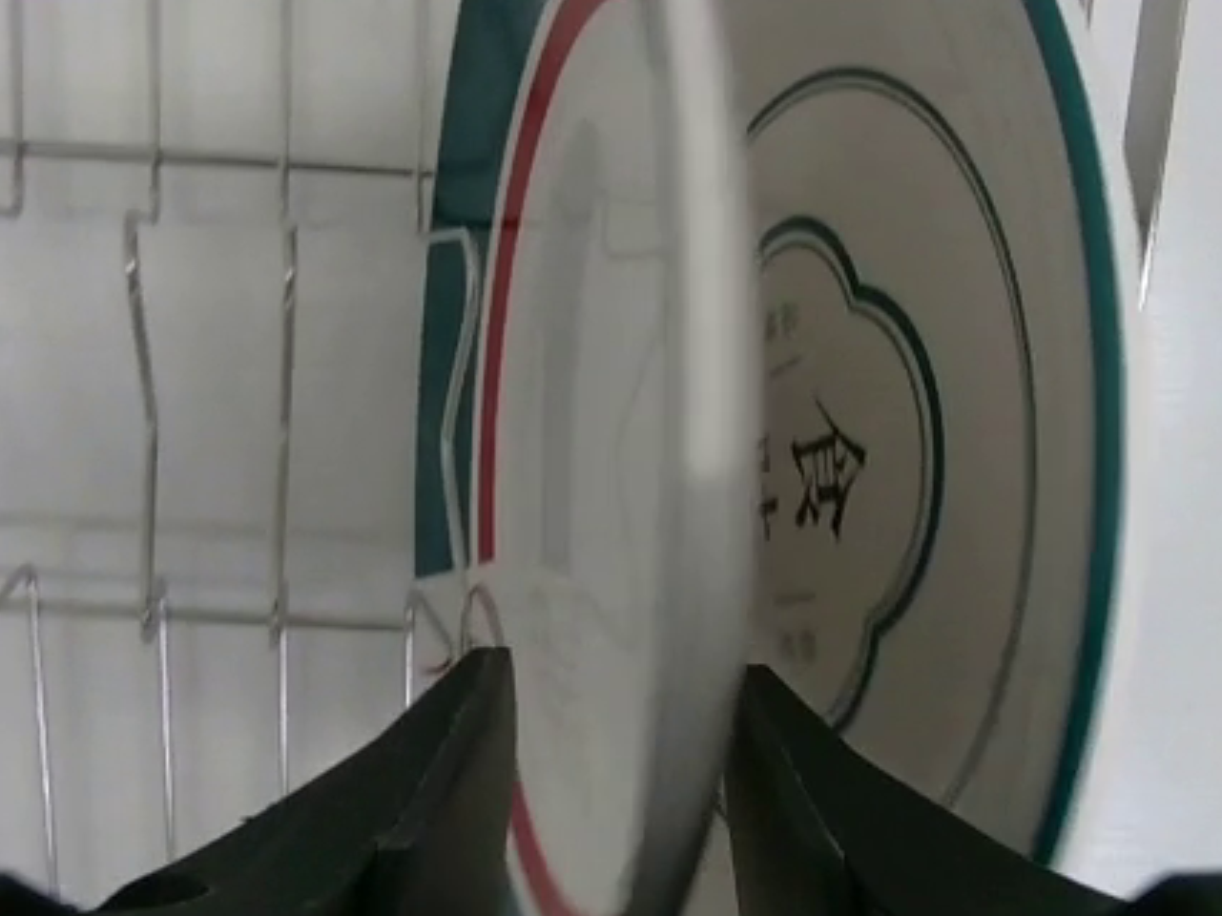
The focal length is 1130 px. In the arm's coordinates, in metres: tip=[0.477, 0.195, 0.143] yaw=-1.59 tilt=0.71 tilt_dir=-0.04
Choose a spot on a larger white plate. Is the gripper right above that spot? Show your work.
Larger white plate: at (937, 178)
Where the gripper would land: (603, 516)
Offset right in the image ≈ 0.042 m
Offset up in the image ≈ 0.066 m
Image right, in the arm's axes = (cos(yaw), sin(yaw)) = (cos(-1.59), sin(-1.59)) = (-0.019, -1.000)
Image up, in the arm's axes = (-sin(yaw), cos(yaw)) = (1.000, -0.019)
Move = offset right * image right + offset up * image up = 0.042 * (-0.019, -1.000) + 0.066 * (1.000, -0.019) = (0.065, -0.043) m
Goal = tip + move = (0.477, 0.195) + (0.065, -0.043) = (0.542, 0.152) m
Distance to move = sqrt(0.065^2 + (-0.043)^2) = 0.078 m
Lined up (within 0.02 m)? 0.078 >= 0.02, so no
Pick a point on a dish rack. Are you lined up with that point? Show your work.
Dish rack: at (72, 104)
Where the gripper would land: (603, 516)
Offset right in the image ≈ -0.130 m
Offset up in the image ≈ 0.104 m
Image right, in the arm's axes = (cos(yaw), sin(yaw)) = (cos(-1.59), sin(-1.59)) = (-0.019, -1.000)
Image up, in the arm's axes = (-sin(yaw), cos(yaw)) = (1.000, -0.019)
Move = offset right * image right + offset up * image up = -0.130 * (-0.019, -1.000) + 0.104 * (1.000, -0.019) = (0.106, 0.128) m
Goal = tip + move = (0.477, 0.195) + (0.106, 0.128) = (0.583, 0.323) m
Distance to move = sqrt(0.106^2 + 0.128^2) = 0.166 m
Lined up (within 0.02 m)? 0.166 >= 0.02, so no
